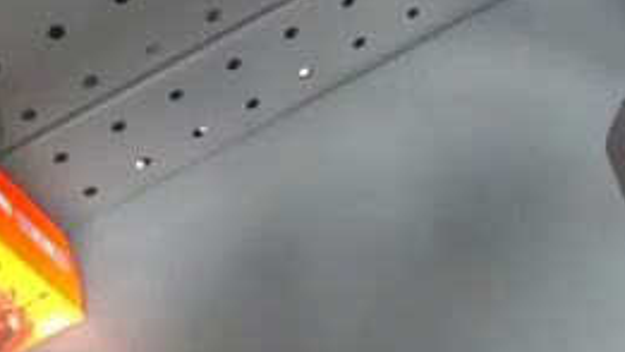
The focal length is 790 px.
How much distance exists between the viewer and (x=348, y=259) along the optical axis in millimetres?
281

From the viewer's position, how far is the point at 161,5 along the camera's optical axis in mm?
259

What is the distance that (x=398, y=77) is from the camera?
32.1 cm

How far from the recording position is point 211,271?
28.8 centimetres

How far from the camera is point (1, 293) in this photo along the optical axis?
9.97 inches

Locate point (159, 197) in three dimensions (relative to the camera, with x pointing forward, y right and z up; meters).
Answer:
(0.310, -0.061, -0.008)

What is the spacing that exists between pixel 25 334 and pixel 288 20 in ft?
0.489

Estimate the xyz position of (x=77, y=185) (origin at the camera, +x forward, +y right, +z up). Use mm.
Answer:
(295, -90, -4)

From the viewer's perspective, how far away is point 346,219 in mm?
291

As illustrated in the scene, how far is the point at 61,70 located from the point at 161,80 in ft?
0.123

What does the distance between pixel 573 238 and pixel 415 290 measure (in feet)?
0.181

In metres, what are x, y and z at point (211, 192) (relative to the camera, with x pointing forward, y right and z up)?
(0.307, -0.040, -0.006)

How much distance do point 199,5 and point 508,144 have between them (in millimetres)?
123

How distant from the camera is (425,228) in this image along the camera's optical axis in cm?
28.2

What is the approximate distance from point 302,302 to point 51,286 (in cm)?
8.7

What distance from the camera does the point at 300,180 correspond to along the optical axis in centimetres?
30.3

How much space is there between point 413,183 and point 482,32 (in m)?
0.076

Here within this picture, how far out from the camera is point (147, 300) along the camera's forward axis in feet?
0.938
